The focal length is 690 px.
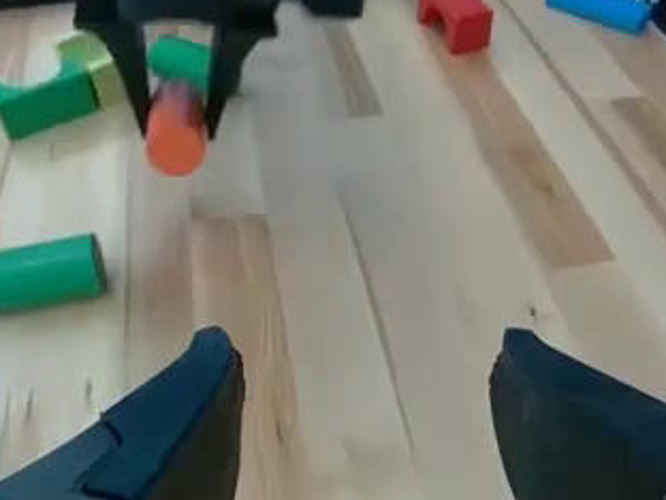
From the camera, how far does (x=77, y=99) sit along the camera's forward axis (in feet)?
1.479

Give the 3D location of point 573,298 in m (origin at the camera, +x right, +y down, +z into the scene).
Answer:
(0.119, 0.024, 0.350)

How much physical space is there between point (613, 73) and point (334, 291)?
0.909ft

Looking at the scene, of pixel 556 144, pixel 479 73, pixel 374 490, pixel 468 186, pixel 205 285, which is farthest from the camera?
pixel 479 73

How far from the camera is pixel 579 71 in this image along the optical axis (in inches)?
19.31

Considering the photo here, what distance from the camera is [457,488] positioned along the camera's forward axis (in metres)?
0.281

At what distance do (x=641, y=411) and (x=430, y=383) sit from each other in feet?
0.788

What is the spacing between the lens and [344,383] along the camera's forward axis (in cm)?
31.5

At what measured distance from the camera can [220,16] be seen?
284 millimetres

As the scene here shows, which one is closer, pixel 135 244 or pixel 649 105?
pixel 135 244

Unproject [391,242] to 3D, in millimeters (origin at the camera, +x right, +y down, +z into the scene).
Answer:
(31, -4, 377)

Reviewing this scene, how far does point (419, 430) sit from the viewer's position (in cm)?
29.8

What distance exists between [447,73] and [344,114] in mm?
86

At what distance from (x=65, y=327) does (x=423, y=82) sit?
291 mm

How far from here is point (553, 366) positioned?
3.61 inches

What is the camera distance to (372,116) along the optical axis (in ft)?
1.501

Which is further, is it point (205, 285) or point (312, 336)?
point (205, 285)

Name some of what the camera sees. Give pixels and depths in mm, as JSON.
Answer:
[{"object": "green block", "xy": [45, 103], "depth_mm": 439}]
